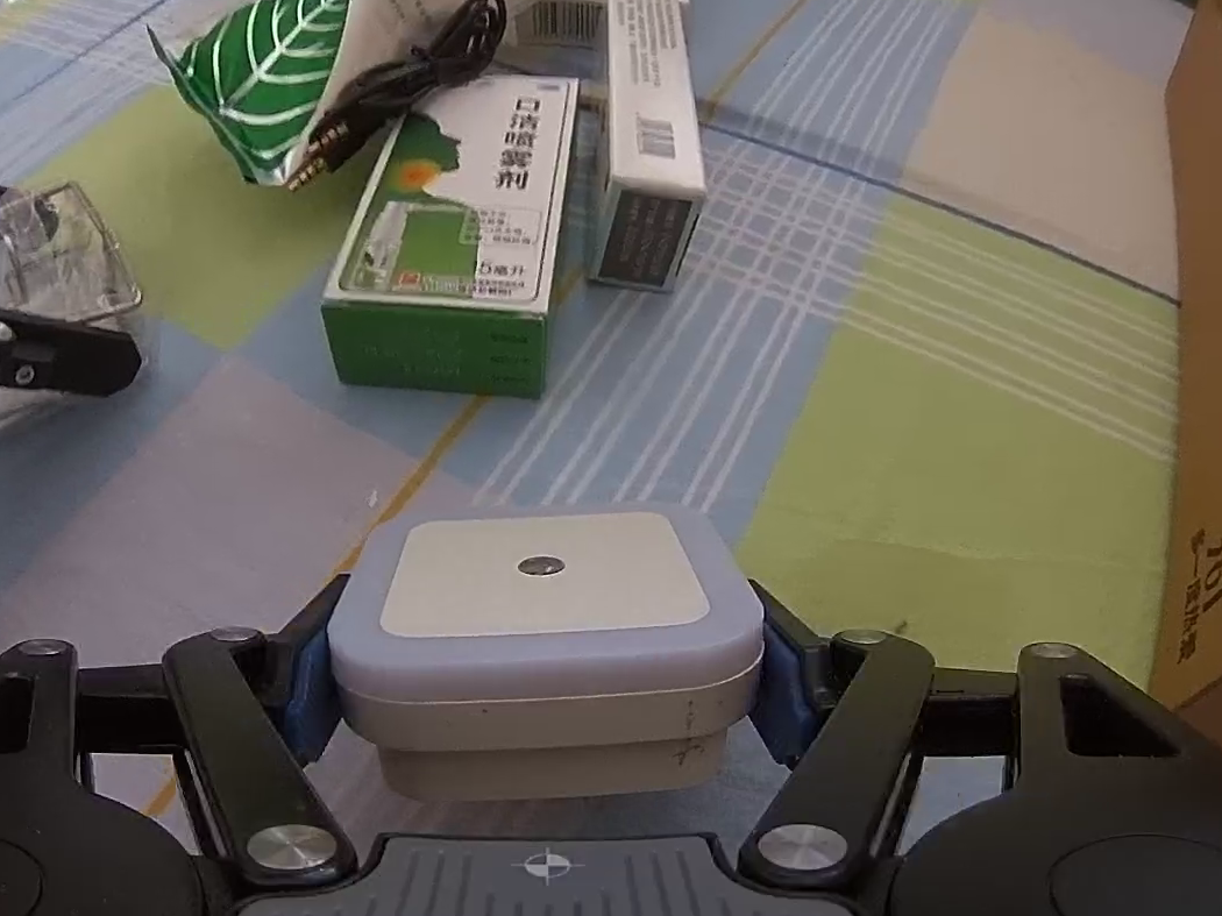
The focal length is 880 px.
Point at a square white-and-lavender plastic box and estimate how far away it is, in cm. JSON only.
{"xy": [512, 657], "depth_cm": 10.2}
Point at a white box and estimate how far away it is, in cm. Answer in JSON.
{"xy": [648, 178], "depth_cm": 22.2}
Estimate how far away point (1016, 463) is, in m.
0.210
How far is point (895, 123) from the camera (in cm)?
30.6
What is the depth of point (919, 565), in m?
0.193
